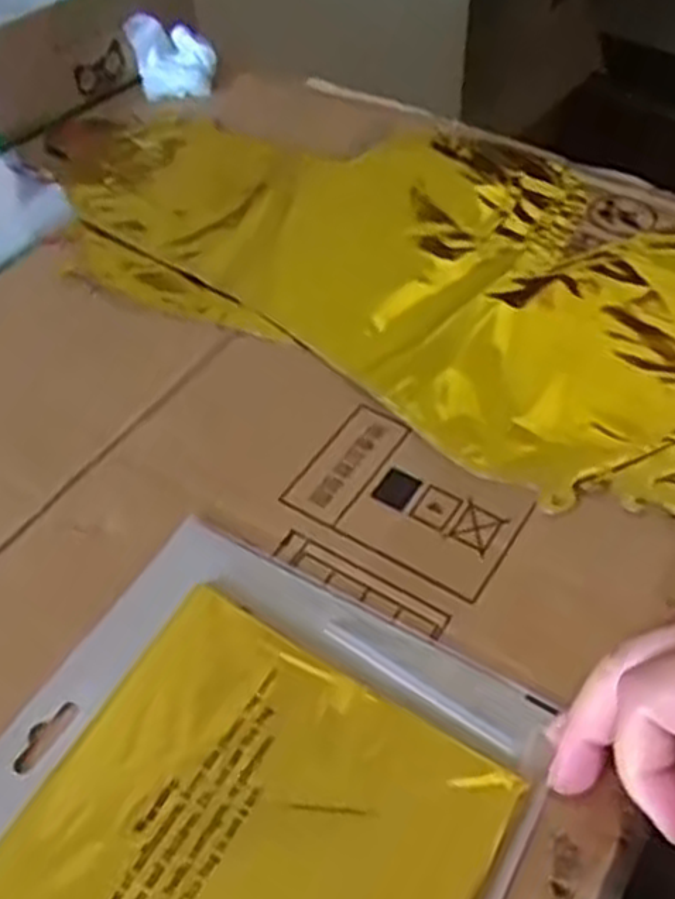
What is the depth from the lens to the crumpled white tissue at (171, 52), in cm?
65.5
